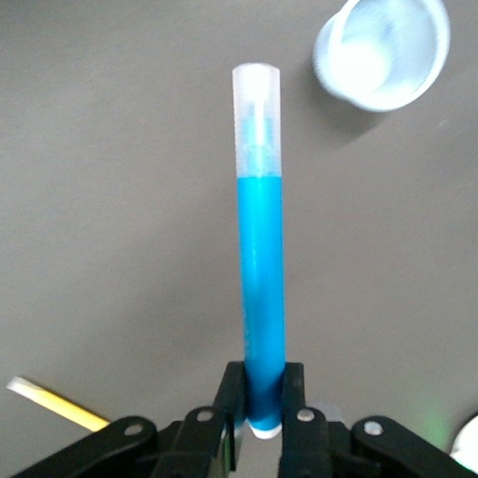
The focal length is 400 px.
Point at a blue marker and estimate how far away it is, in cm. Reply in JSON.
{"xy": [260, 280], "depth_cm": 13.6}
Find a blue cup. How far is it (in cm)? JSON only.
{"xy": [385, 54], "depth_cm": 38.7}
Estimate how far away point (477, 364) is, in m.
0.567
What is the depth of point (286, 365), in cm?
15.5
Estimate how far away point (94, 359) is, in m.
0.492
